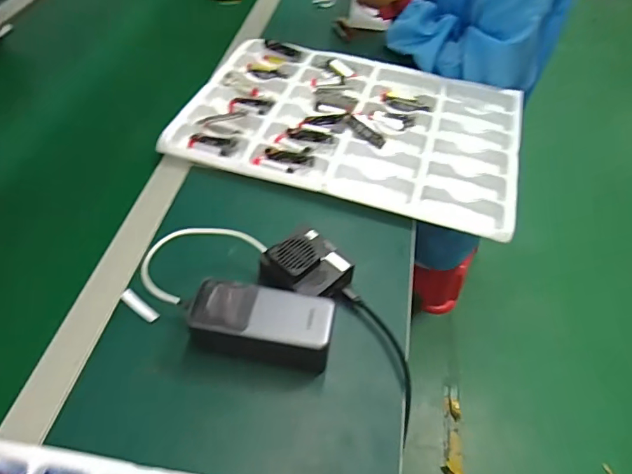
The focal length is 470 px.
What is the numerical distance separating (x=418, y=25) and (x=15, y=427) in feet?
2.454

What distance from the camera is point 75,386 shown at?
422mm

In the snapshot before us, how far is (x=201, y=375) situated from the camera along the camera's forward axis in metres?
0.440

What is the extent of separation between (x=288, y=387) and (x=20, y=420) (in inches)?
9.09

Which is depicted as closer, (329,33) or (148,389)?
(148,389)

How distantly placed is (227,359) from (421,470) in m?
0.833

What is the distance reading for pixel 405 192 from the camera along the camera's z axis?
57.7 centimetres

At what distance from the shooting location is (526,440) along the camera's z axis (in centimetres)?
119.2

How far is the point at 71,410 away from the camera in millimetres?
409

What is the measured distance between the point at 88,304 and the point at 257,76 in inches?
16.92

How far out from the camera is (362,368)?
44.1 centimetres

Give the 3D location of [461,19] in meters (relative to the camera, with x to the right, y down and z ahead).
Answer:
(0.230, -0.345, 0.738)

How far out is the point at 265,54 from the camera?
760 millimetres

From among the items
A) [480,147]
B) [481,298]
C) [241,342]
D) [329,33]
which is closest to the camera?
[241,342]

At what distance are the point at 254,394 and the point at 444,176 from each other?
356mm

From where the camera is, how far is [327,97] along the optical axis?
691mm

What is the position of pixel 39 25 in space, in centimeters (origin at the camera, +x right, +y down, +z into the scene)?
(-49.8, -38.3, 84.0)

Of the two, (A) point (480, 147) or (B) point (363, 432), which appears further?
(A) point (480, 147)

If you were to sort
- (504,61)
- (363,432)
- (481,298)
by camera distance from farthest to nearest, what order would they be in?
(481,298) > (504,61) > (363,432)

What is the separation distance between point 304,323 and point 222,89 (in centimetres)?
42.5

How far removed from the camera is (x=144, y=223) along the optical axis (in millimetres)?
540

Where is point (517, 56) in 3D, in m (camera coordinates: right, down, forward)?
(0.304, -0.271, 0.700)

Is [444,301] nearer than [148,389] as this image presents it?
No
